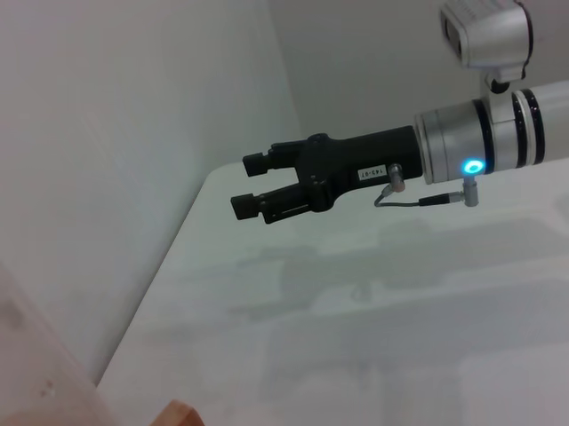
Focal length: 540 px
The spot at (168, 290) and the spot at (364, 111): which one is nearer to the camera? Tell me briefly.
The spot at (168, 290) sits closer.
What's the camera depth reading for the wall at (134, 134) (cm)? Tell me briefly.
Somewhere near 59.7 cm.
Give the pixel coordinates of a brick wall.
This photo doesn't show any brick wall.
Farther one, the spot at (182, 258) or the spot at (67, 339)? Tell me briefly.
Looks like the spot at (182, 258).
